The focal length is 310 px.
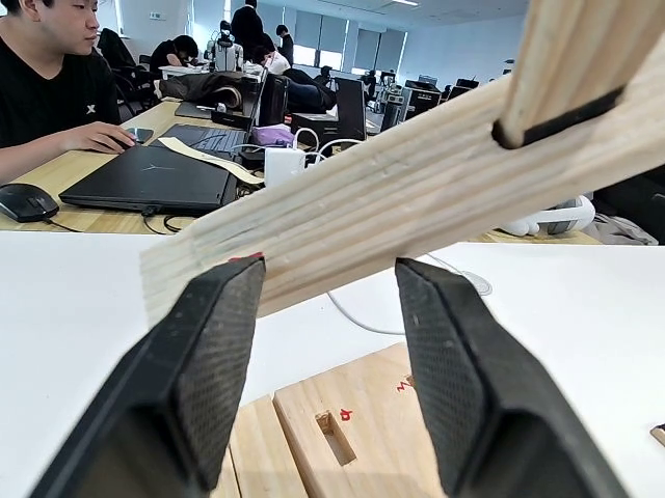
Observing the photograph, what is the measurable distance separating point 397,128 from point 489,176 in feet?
0.109

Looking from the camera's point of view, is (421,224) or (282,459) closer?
(421,224)

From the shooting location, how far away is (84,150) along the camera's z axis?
0.781 m

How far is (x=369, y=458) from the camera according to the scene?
21.7 cm

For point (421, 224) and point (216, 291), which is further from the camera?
point (421, 224)

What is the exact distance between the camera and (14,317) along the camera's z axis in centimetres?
30.4

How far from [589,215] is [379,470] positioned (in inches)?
29.88

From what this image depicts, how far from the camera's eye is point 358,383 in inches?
10.56

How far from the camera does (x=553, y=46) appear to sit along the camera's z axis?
69 mm

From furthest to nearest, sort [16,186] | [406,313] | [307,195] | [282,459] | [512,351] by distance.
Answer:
[16,186] → [282,459] → [307,195] → [406,313] → [512,351]

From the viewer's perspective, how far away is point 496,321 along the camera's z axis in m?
0.063

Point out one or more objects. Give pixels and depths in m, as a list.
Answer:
- red scribbles (403, 385): 0.272 m

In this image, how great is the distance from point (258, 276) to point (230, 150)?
3.092ft

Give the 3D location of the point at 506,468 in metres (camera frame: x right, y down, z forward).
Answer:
(0.029, 0.035, 0.052)

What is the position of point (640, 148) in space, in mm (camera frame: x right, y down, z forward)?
(84, -29, 84)

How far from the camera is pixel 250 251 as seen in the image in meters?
0.118

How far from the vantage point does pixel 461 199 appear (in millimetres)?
98
